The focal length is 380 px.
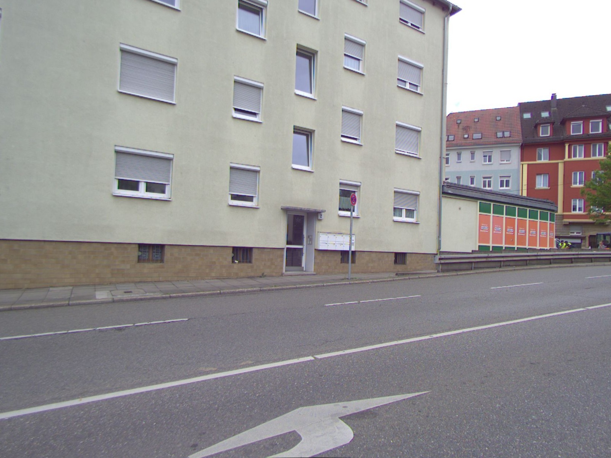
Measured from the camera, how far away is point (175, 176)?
11.9 meters

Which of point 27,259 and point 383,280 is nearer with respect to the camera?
point 27,259

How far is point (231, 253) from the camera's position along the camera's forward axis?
13.0m

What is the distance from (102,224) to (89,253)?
0.85 meters

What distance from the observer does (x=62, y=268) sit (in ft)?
34.2

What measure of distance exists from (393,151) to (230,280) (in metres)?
9.23

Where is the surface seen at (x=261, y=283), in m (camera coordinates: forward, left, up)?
(11.10, 1.31, -1.55)

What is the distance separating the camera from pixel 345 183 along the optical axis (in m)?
15.5

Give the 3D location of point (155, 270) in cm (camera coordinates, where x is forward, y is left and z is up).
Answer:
(1166, 459, -123)

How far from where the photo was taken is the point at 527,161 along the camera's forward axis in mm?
49661

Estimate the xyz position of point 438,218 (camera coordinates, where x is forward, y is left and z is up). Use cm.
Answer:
(1807, -644, 47)

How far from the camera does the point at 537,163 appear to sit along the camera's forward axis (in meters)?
49.2

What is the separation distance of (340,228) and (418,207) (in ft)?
15.2

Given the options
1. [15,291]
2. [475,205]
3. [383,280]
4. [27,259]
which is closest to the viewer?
[15,291]

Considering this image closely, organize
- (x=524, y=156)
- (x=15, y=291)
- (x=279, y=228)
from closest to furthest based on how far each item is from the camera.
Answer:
(x=15, y=291) → (x=279, y=228) → (x=524, y=156)

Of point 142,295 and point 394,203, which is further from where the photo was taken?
point 394,203

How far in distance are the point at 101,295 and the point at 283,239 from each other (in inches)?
262

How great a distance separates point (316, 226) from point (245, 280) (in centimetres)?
392

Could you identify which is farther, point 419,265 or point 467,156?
point 467,156

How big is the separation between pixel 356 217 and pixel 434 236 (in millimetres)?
4863

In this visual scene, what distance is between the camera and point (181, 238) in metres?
12.0

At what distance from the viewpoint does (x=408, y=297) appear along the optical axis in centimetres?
895

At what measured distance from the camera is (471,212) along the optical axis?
19.5m
